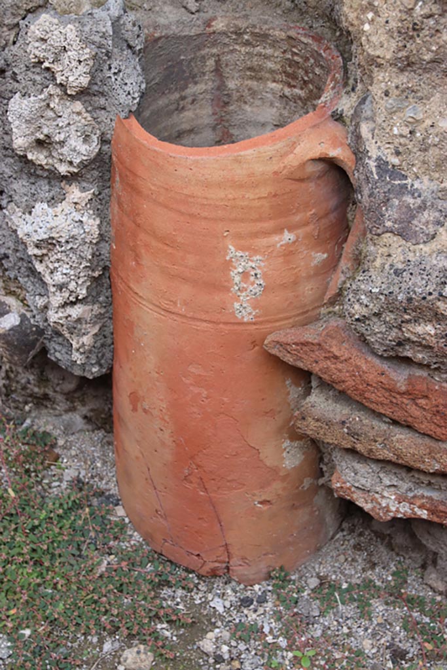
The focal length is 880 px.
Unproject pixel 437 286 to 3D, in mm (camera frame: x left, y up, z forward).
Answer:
(-592, 133, 2426)

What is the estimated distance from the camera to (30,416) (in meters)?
4.00

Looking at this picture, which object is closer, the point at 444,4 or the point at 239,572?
the point at 444,4

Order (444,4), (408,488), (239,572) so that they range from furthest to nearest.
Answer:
(239,572) > (408,488) > (444,4)

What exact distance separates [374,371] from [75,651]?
1530 mm

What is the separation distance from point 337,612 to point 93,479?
1.20 meters

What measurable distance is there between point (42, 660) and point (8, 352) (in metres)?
1.19

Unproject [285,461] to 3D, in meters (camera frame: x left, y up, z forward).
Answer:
(-0.22, -0.46, 3.17)

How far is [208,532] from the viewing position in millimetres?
3361

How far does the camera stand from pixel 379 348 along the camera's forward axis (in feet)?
8.64

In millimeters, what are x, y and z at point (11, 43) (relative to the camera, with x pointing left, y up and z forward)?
(710, 977, 2938)

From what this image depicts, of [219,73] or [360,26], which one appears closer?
[360,26]

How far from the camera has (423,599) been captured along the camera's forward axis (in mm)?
3359

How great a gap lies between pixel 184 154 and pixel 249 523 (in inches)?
57.0

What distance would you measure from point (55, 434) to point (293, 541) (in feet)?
4.03

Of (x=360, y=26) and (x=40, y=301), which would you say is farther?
(x=40, y=301)

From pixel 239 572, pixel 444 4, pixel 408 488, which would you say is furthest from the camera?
pixel 239 572

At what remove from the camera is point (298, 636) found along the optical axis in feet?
10.6

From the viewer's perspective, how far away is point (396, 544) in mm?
3521

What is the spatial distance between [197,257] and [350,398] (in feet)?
2.28

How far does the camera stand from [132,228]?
9.32 feet

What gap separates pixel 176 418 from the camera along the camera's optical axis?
308cm

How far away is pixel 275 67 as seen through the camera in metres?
3.15
